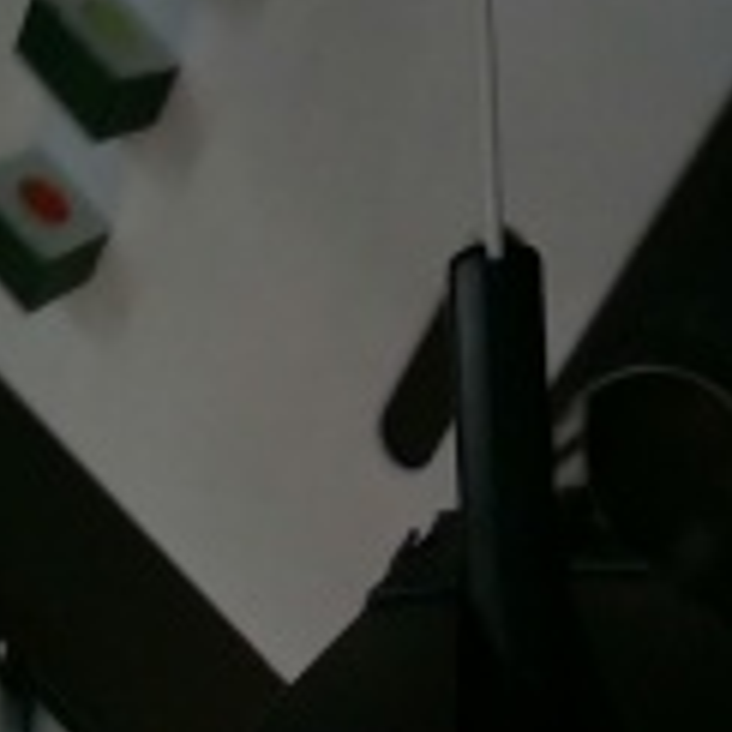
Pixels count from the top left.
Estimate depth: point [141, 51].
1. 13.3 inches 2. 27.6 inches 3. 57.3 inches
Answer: 1. 13.3 inches
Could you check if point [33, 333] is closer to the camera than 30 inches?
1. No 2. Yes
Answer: 2. Yes
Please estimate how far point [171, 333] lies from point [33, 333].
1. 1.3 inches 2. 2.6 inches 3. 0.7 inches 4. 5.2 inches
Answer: 2. 2.6 inches
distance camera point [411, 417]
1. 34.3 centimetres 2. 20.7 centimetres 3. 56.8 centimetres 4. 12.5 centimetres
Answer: 1. 34.3 centimetres
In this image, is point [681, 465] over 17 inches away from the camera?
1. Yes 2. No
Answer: 2. No
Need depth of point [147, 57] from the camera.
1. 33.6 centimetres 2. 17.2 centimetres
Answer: 1. 33.6 centimetres
